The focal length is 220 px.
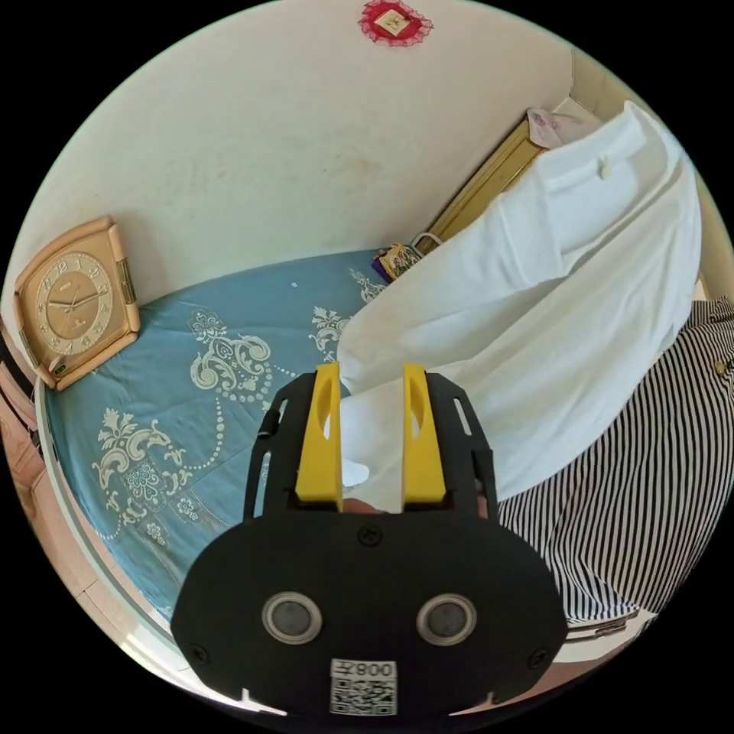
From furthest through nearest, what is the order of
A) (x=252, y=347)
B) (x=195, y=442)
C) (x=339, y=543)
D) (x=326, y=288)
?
(x=326, y=288) → (x=252, y=347) → (x=195, y=442) → (x=339, y=543)

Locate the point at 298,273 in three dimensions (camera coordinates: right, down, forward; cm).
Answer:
(-41.2, -57.8, 114.1)

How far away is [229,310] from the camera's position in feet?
2.639

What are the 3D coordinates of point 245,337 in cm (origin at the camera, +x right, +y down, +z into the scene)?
(-51.1, -14.3, 79.4)

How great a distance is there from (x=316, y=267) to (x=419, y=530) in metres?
1.413

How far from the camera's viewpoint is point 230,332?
0.765m

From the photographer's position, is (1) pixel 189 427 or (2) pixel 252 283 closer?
(1) pixel 189 427

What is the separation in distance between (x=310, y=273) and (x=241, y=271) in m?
0.412

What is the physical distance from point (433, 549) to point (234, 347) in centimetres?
90.5

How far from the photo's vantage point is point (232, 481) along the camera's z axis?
53.6 centimetres

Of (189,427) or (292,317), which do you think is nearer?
(189,427)

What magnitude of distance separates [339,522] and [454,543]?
0.032m

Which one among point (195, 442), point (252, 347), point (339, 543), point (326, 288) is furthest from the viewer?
point (326, 288)

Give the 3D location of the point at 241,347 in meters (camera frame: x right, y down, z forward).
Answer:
(-0.510, -0.099, 0.766)

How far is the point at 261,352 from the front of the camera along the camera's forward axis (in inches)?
31.64

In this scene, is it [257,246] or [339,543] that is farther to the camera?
[257,246]

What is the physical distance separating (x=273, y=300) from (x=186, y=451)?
0.758m

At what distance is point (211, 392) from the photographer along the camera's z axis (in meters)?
0.628

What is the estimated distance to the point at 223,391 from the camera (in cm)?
65.4

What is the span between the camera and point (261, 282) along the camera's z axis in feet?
3.169

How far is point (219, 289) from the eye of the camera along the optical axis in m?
0.817

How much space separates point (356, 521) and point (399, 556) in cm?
1.5

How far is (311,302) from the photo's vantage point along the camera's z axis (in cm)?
107.7
